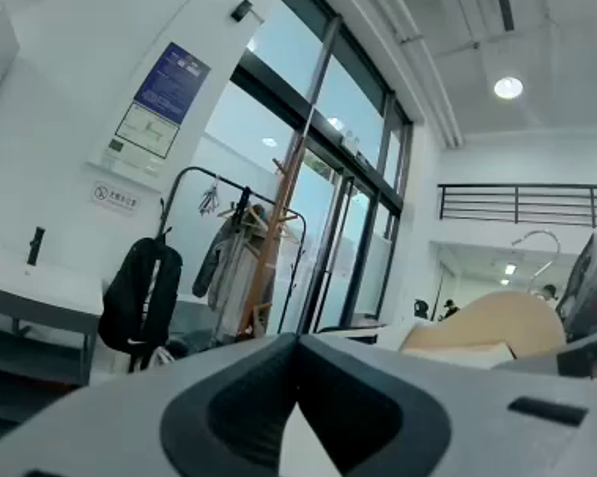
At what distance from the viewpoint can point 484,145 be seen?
434.5 centimetres

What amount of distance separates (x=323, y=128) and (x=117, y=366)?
8.665 ft

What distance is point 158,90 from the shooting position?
104.8 cm

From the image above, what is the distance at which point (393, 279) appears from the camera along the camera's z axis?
12.526 feet

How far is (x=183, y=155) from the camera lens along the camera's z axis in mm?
1222

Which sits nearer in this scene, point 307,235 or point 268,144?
point 268,144

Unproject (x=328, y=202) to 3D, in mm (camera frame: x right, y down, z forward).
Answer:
(344, -414, 2685)

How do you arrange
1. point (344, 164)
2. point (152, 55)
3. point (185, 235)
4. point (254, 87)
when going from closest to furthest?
point (152, 55) → point (185, 235) → point (254, 87) → point (344, 164)

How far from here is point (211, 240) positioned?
1.761 m

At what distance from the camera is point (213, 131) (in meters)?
1.674

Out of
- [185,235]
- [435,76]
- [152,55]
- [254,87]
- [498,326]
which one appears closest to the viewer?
[498,326]

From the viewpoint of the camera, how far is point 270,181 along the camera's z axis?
6.956 ft

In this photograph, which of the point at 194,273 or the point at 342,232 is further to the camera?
the point at 342,232

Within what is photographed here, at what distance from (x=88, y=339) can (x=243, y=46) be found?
1.907 meters

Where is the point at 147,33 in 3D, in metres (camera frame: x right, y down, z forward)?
(-0.851, -1.134, 0.917)

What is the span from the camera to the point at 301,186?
92.74 inches

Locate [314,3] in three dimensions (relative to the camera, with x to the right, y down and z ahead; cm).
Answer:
(21.3, -299.9, 223.7)

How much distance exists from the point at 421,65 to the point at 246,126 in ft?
11.003

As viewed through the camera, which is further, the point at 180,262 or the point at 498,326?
the point at 180,262

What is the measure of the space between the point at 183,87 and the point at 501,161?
19.260ft

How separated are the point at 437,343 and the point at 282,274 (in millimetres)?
2115

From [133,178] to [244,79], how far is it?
4.317 ft

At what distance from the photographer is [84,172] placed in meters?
0.897
